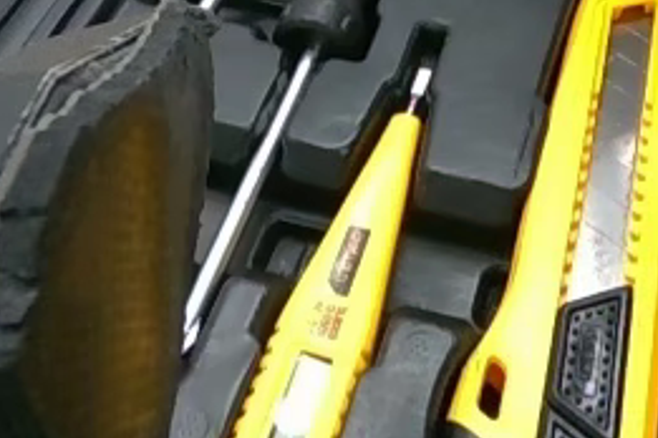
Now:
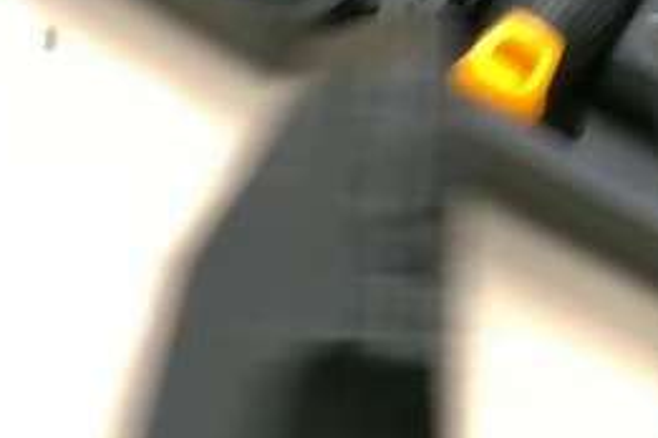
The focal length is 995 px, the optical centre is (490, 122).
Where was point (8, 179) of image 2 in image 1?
out of view
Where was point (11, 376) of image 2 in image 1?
out of view
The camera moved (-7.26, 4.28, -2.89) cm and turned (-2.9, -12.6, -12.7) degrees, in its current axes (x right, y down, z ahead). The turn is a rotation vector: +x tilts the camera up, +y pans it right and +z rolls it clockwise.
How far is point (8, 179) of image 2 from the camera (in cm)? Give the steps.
In image 1: out of view, so can't triangulate
Estimated depth ≈ 22.7 cm
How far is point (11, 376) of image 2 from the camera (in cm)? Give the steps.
In image 1: out of view, so can't triangulate
Estimated depth ≈ 19.7 cm
